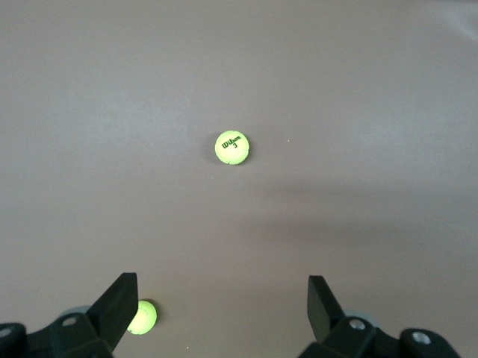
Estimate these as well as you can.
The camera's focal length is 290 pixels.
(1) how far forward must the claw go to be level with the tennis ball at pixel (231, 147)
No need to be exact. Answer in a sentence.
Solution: Only counting the approach direction, the tennis ball at pixel (231, 147) is forward of the fingertip plane by 0.41 meters.
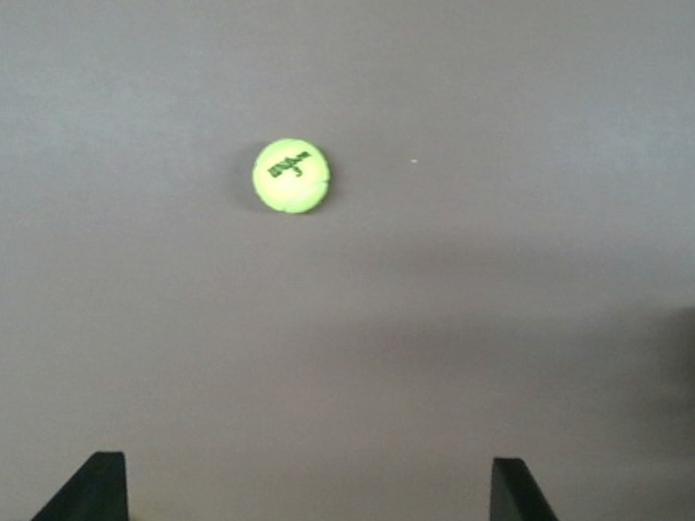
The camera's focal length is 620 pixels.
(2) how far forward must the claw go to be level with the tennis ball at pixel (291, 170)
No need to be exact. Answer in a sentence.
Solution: Only counting the approach direction, the tennis ball at pixel (291, 170) is forward of the fingertip plane by 0.40 meters.
